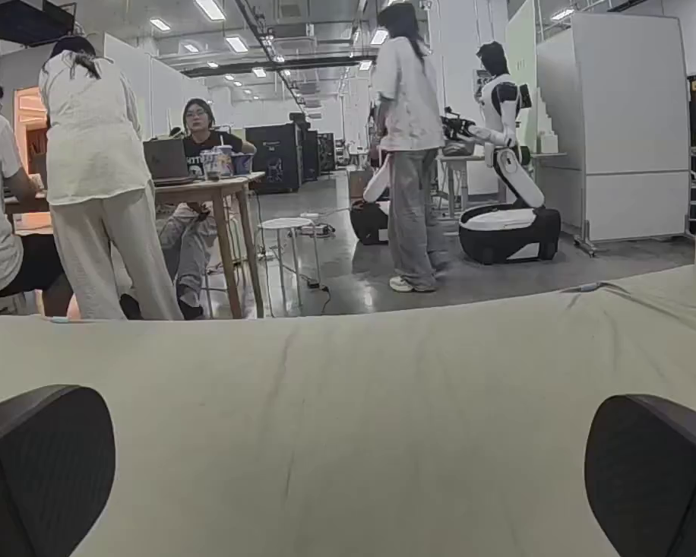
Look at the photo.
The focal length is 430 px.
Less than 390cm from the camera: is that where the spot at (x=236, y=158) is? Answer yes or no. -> yes
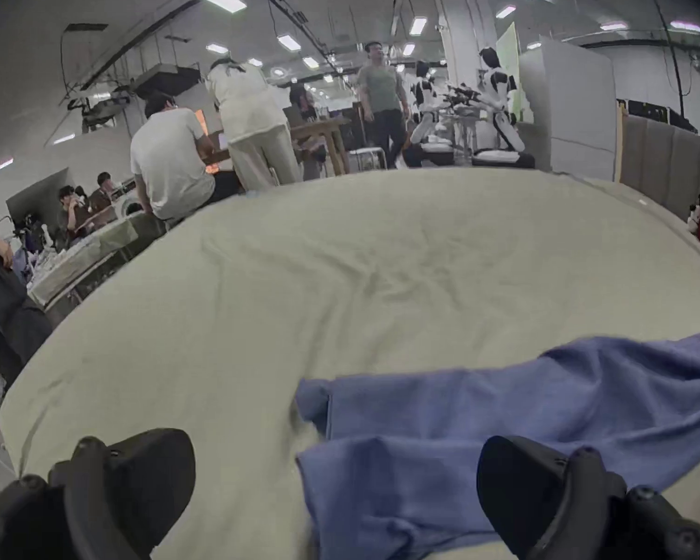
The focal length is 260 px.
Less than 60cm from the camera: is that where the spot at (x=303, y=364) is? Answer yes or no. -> yes
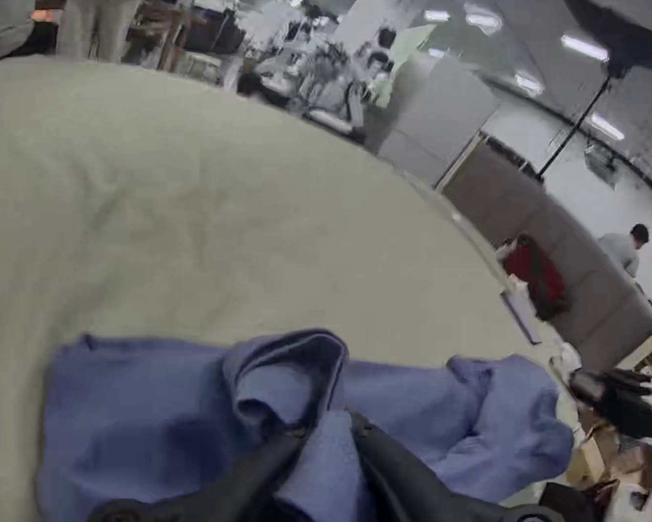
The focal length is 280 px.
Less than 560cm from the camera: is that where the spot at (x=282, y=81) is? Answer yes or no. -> yes
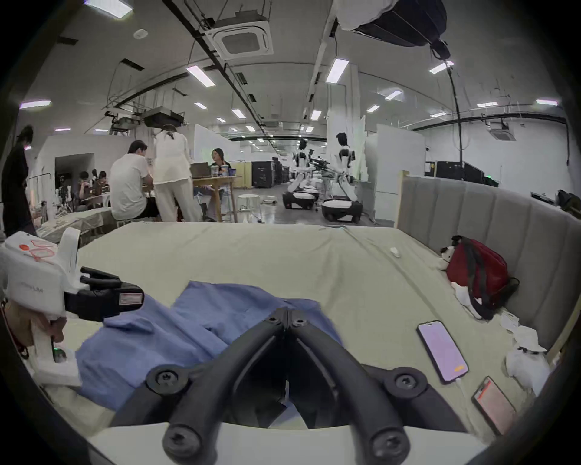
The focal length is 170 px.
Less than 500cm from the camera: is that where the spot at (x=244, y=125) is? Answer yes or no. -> no
